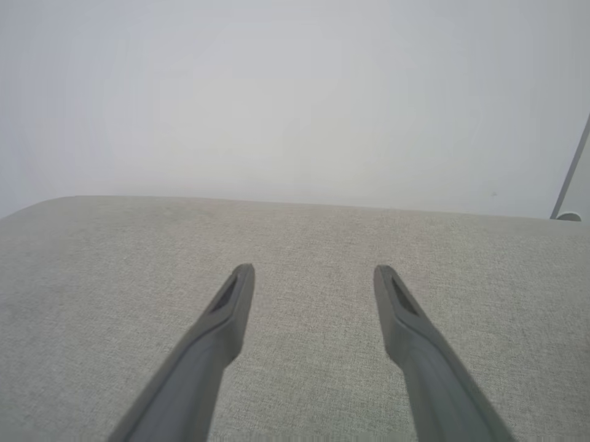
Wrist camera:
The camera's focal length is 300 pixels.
the depth at the surface at (393,61)? 44.9 cm
If you stretched a string from the surface at (365,36) straight to the surface at (444,352), how long would it be? 48.7 cm
Can you tell how far the surface at (357,253) is from the camera? 31.4 cm
the depth at the surface at (365,36)? 43.9 cm
